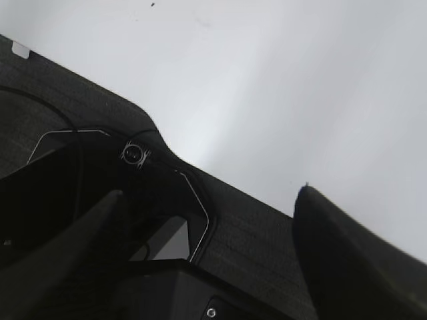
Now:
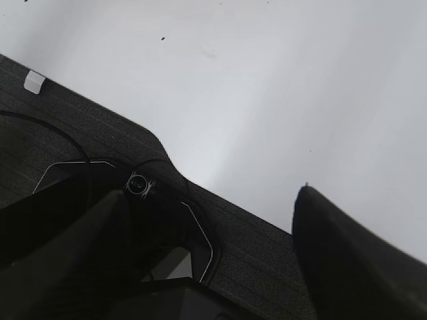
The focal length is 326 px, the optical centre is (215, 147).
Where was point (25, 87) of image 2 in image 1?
[13, 50]
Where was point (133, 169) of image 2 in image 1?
[128, 139]
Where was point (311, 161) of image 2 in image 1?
[310, 141]
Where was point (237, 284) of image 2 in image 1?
[232, 250]
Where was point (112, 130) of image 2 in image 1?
[106, 97]
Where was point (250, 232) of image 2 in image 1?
[246, 200]
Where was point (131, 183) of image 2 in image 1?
[127, 152]
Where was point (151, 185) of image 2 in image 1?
[146, 154]
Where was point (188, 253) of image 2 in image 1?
[185, 221]
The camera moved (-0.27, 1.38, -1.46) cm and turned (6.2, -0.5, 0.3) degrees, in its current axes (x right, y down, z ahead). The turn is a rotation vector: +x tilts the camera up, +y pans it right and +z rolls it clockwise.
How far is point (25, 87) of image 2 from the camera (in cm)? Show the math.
Same point in image 1: (13, 50)
Lens distortion: small
With the camera's turn undone = (13, 50) rotated by (-6.2, 0.5, -0.3) degrees = (22, 89)
Shift in x = 22 - 25 = -3 px, too small to triangulate
Depth ≈ 105.1 cm
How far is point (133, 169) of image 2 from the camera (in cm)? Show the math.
Same point in image 1: (128, 139)
Lens distortion: small
With the camera's turn undone = (128, 139) rotated by (-6.2, 0.5, -0.3) degrees = (131, 175)
Shift in y = 175 - 169 = 6 px, too small to triangulate
Depth ≈ 102.0 cm
